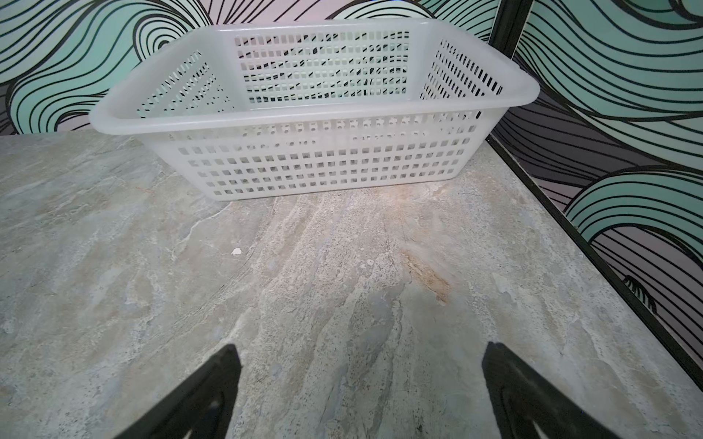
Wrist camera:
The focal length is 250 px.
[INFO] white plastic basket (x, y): x=315, y=114
